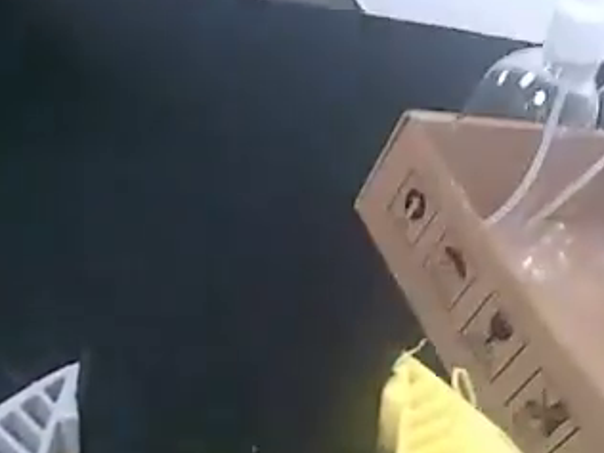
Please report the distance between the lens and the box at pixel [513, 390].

30.3 cm.

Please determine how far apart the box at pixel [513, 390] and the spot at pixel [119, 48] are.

24.5 cm.

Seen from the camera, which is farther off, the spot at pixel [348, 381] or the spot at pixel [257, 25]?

The spot at pixel [257, 25].

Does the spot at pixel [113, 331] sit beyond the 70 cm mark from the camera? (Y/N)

N.

